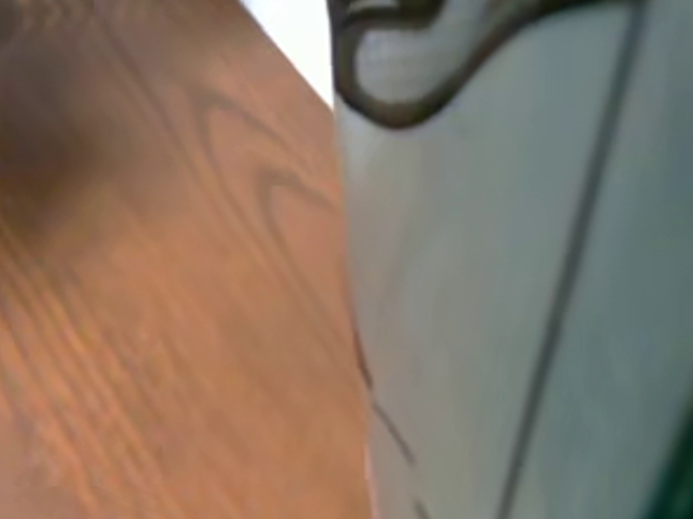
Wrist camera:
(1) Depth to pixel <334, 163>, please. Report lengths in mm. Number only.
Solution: 654
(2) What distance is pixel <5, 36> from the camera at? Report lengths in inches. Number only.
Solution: 24
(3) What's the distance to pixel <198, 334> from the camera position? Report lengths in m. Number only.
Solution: 0.53
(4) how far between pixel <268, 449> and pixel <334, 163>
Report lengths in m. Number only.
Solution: 0.26
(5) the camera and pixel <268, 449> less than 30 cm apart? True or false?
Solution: False
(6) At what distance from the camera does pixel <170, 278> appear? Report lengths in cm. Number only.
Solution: 54
